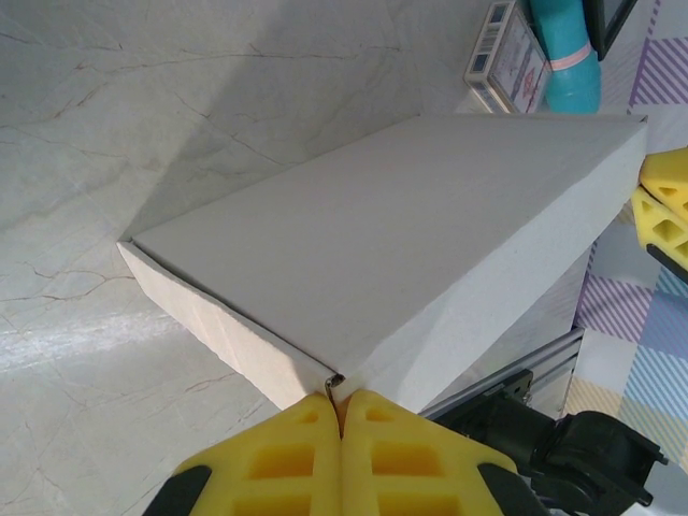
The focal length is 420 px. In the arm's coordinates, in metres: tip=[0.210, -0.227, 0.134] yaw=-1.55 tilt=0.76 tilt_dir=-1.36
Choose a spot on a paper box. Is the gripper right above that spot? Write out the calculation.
Paper box: pixel (409, 238)
Going straight down, the gripper lands at: (262, 363)
Error right in the image: about 0.048 m
Error up in the image: about 0.028 m
Image right, in the arm's axes = (cos(yaw), sin(yaw)) = (cos(-1.55), sin(-1.55)) = (0.021, -1.000)
Image up, in the arm's axes = (-sin(yaw), cos(yaw)) = (1.000, 0.021)
Move = error right * image right + error up * image up = 0.048 * (0.021, -1.000) + 0.028 * (1.000, 0.021) = (0.029, -0.047) m
New position = tip + move = (0.210, -0.227) + (0.029, -0.047) = (0.239, -0.274) m
Length of the move = sqrt(0.029^2 + (-0.047)^2) = 0.055 m
Lined up (within 0.02 m)? 0.055 >= 0.02, so no
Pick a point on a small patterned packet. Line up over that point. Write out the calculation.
Small patterned packet: pixel (505, 59)
Going straight down, the gripper lands at: (262, 363)
Error right in the image: about 0.258 m
Error up in the image: about 0.102 m
Image right, in the arm's axes = (cos(yaw), sin(yaw)) = (cos(-1.55), sin(-1.55)) = (0.021, -1.000)
Image up, in the arm's axes = (-sin(yaw), cos(yaw)) = (1.000, 0.021)
Move = error right * image right + error up * image up = 0.258 * (0.021, -1.000) + 0.102 * (1.000, 0.021) = (0.107, -0.256) m
New position = tip + move = (0.210, -0.227) + (0.107, -0.256) = (0.317, -0.483) m
Length of the move = sqrt(0.107^2 + (-0.256)^2) = 0.277 m
Lined up already (within 0.02 m)? 0.277 >= 0.02, so no
